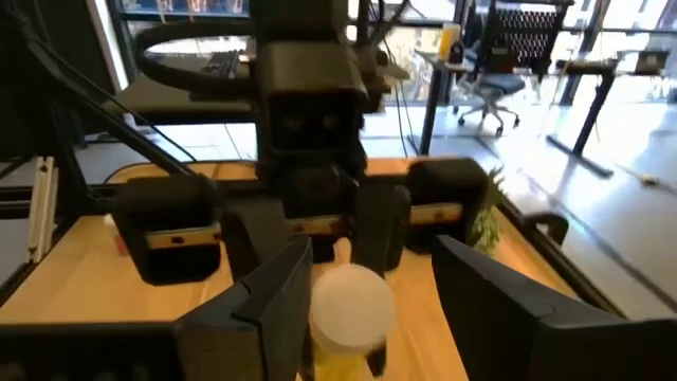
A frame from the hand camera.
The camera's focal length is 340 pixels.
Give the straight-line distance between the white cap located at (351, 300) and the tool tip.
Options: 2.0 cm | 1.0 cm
2.0 cm
